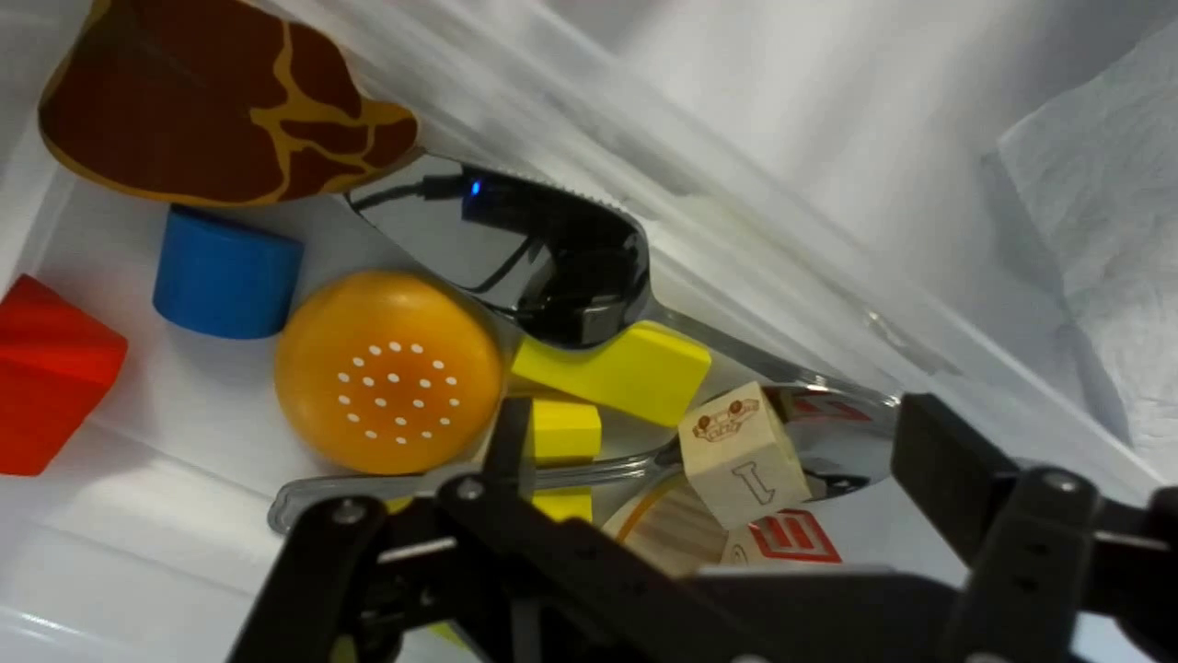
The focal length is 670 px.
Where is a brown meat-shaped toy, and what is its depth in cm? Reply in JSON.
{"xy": [203, 102], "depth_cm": 17.4}
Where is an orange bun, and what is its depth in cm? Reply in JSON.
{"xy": [386, 368], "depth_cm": 20.6}
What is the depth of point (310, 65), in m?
0.176
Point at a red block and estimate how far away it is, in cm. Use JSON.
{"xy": [55, 368], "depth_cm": 18.1}
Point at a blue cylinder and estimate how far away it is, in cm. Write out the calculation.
Pixel: (225, 277)
Endpoints: (207, 334), (240, 223)
Apparent size = √((240 − 207)² + (334 − 223)²) = 116 px
Real size ≈ 3.4 cm
Depth = focal length × real size ÷ apparent size = 670 × 3.4 ÷ 116 = 19.6 cm
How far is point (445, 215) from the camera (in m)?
0.196
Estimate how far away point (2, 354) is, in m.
0.174
